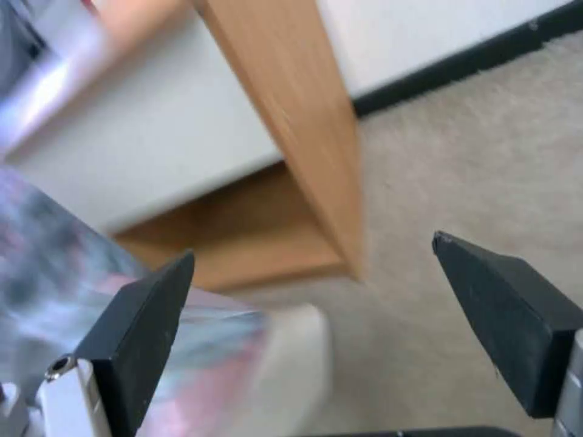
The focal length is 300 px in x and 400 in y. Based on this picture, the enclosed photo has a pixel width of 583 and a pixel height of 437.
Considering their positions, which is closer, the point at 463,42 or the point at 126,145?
the point at 126,145

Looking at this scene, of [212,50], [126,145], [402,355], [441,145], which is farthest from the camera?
[441,145]

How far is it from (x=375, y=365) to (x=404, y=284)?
0.116 metres

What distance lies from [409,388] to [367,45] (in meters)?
0.506

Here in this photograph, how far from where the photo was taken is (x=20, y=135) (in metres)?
0.377

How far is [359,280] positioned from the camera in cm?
55.6

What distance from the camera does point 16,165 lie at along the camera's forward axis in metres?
0.418

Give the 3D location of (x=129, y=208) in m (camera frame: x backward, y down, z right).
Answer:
(-0.473, -0.014, -0.263)

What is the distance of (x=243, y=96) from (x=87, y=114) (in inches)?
7.52

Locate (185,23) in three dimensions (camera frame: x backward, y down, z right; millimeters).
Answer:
(-269, -136, -98)

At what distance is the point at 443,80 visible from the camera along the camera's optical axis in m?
0.649

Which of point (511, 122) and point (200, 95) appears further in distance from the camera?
point (511, 122)

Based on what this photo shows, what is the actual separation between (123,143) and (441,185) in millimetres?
538

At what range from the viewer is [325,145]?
1.585 feet

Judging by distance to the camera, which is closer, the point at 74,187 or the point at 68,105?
the point at 68,105

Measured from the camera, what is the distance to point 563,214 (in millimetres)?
450

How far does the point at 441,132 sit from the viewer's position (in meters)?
0.614

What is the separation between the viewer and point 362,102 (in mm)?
698

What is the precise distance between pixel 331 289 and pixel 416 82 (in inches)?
15.73

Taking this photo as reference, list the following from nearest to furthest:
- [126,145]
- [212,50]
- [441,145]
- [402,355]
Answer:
[212,50] < [126,145] < [402,355] < [441,145]

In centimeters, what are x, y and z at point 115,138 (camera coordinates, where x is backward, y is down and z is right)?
(-37.4, -7.8, -22.7)

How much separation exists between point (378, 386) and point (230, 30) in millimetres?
432

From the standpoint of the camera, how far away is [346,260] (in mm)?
526
